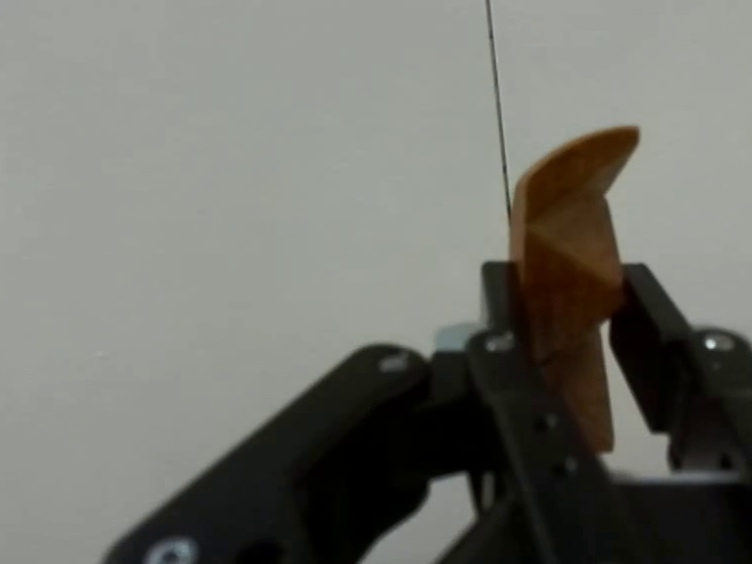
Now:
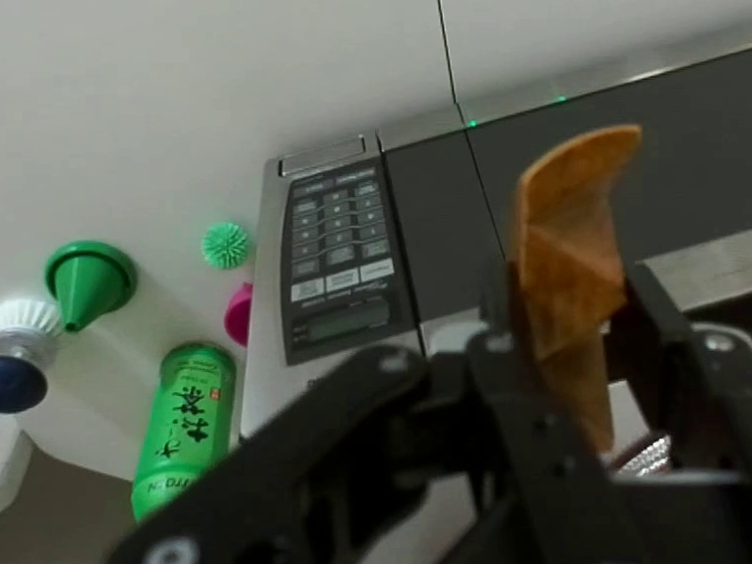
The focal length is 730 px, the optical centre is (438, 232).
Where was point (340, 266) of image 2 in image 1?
out of view
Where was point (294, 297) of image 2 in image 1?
out of view
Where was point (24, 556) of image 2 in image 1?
out of view
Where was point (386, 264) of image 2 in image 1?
out of view
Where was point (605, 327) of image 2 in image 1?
moved
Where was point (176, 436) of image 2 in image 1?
out of view
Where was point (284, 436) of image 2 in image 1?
on the gripper
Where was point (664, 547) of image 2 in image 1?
on the gripper
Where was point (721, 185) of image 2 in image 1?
out of view
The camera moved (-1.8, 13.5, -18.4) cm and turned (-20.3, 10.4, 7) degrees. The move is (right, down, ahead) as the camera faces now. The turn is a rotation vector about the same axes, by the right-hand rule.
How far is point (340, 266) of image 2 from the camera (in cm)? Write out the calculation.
Same point in image 1: out of view, so can't triangulate
Estimated depth ≈ 41.5 cm
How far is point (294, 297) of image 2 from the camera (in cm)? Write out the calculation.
Same point in image 1: out of view, so can't triangulate
Estimated depth ≈ 40.0 cm
